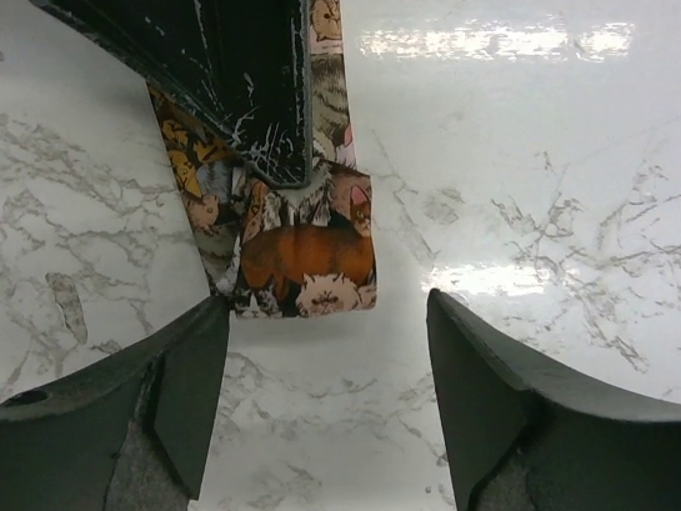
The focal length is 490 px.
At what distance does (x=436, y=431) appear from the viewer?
184 mm

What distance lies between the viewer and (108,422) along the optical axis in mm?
70

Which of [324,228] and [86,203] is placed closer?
[324,228]

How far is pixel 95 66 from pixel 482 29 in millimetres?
126

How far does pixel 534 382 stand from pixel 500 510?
0.081ft

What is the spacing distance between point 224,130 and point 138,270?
0.066 m

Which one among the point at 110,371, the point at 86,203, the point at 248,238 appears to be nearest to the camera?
the point at 110,371

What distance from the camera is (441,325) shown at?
0.132 meters

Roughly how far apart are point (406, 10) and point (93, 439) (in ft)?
0.485

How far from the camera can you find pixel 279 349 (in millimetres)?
176

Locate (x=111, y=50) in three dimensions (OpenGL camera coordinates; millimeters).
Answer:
(-54, 49, -113)

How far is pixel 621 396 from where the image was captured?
7.7 cm

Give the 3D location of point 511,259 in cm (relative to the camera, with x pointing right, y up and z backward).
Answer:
(6.0, -0.1, -17.3)

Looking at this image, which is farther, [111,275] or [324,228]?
[111,275]

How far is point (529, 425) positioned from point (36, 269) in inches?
6.46

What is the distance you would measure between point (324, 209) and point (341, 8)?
0.220 feet

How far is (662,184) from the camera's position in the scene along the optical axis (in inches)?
6.68

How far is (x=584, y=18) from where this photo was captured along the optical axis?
0.158 meters

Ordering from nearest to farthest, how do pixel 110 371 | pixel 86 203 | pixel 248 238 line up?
pixel 110 371 → pixel 248 238 → pixel 86 203

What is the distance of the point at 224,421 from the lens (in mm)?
180

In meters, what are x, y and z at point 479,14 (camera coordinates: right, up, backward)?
(0.045, 0.078, -0.157)

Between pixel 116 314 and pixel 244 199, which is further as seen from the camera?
pixel 116 314

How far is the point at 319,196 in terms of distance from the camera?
0.144m
